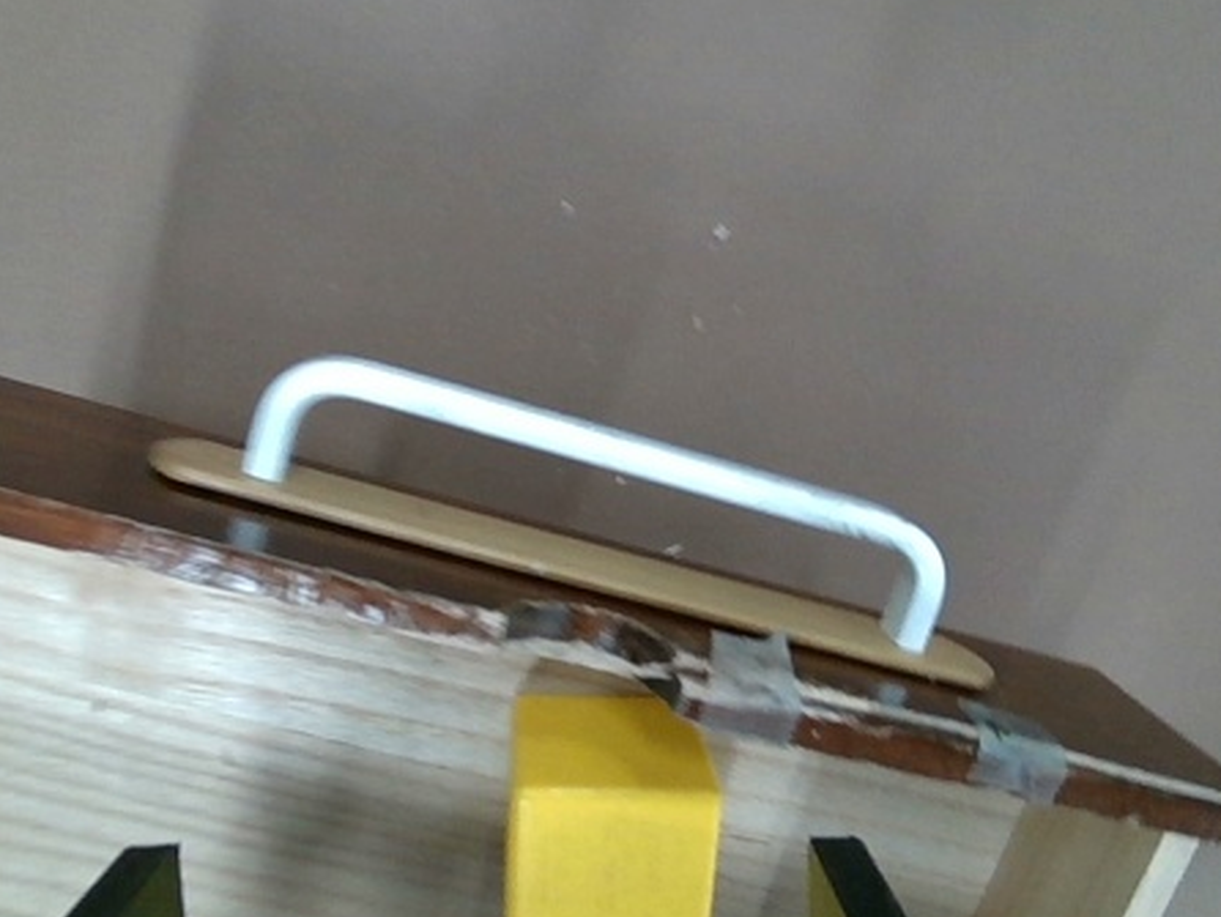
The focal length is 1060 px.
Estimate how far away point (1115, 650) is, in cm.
43.1
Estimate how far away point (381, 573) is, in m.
0.212
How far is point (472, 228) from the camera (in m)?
0.366
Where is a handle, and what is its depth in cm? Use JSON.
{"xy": [327, 376], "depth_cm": 22.8}
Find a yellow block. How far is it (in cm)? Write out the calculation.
Pixel: (611, 828)
Opposite edges: (510, 829), (718, 835)
Size in pixels = √((718 - 510)² + (835 - 829)²) = 208 px
Real size ≈ 4.8 cm
Depth = focal length × real size / size in pixels = 1060 × 4.8 / 208 = 24.5 cm
